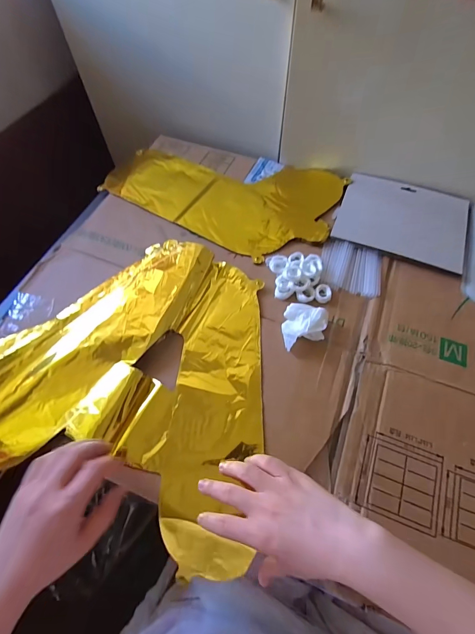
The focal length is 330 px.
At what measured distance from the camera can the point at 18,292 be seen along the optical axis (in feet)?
1.576

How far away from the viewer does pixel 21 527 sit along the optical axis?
10.42 inches

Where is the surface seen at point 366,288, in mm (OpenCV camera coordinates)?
(185, -42, 469)

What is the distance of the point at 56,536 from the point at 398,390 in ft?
1.247

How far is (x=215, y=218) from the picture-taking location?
538mm

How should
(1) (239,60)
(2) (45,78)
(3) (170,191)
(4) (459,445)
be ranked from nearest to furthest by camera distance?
(4) (459,445) → (3) (170,191) → (1) (239,60) → (2) (45,78)

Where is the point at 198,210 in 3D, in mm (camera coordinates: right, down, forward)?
(-65, -180, 549)

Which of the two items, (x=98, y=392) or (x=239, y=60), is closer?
(x=98, y=392)

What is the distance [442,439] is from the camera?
14.70 inches

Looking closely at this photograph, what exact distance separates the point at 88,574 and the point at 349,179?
92.0 centimetres

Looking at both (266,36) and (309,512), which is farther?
(266,36)

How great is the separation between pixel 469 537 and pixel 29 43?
1214 millimetres

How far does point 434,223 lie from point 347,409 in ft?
1.154

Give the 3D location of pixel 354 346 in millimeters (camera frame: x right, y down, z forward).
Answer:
(154, 39, 429)

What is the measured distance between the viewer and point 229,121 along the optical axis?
0.724 meters

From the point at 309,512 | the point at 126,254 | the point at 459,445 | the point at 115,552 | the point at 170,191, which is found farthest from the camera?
the point at 115,552

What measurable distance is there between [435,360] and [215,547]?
0.341m

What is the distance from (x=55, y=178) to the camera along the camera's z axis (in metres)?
0.867

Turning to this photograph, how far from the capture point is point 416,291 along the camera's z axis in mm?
471

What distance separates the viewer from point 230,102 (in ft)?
2.303

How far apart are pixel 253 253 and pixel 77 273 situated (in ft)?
0.880

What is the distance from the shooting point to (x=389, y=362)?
41.7 centimetres

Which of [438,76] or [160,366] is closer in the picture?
[160,366]
